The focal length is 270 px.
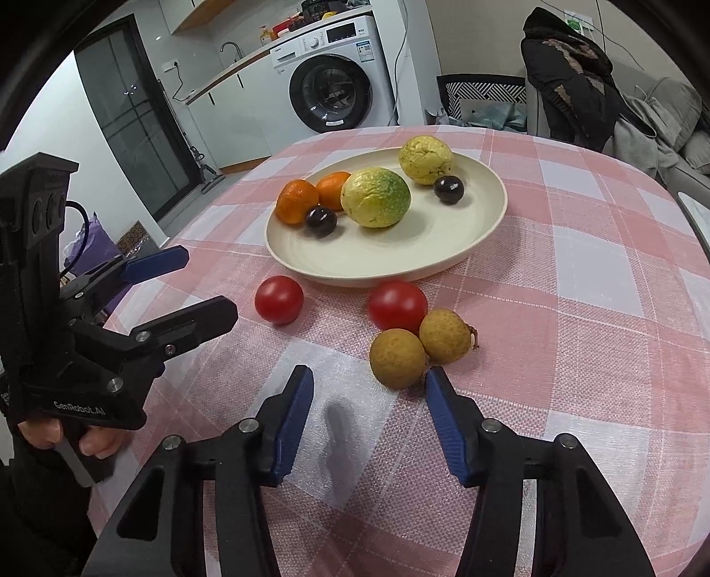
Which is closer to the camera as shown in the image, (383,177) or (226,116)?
(383,177)

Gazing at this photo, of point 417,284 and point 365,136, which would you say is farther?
point 365,136

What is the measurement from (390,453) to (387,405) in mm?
26

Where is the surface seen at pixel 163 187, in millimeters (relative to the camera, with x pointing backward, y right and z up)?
(-1807, -1888, 1103)

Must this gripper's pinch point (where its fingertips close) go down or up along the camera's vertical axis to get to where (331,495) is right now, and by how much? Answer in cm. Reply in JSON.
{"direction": "down", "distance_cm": 5.9}

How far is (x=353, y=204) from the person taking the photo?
0.198 m

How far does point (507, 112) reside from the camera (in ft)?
4.010

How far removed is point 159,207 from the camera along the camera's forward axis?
6.053ft

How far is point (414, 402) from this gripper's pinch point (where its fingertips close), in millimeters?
28

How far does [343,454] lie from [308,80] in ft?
5.663

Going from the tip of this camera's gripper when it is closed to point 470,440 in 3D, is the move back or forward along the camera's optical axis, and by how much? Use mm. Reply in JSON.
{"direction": "back", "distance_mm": 63}

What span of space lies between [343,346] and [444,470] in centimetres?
9.4

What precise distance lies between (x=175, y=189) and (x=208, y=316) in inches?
108.66

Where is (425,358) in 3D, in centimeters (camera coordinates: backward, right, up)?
(-13.4, 2.9, -2.6)

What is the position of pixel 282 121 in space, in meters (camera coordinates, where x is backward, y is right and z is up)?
(-1.499, -0.584, 1.284)

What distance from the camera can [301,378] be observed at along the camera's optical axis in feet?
0.333

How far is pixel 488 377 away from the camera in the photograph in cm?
13.4

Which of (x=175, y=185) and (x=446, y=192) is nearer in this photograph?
(x=446, y=192)

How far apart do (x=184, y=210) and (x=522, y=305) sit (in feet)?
9.081

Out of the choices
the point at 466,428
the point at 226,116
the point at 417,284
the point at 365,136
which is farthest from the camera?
the point at 226,116

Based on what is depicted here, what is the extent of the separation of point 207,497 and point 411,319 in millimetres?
169

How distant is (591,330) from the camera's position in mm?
130

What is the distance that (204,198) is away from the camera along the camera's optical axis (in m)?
2.023

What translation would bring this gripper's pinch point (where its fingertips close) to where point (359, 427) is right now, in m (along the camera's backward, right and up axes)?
(-0.005, -0.005, -0.027)

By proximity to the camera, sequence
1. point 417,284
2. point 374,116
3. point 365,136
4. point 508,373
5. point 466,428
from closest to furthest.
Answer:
point 466,428 → point 508,373 → point 417,284 → point 365,136 → point 374,116

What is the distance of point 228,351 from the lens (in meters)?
0.186

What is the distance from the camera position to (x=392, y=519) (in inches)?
3.94
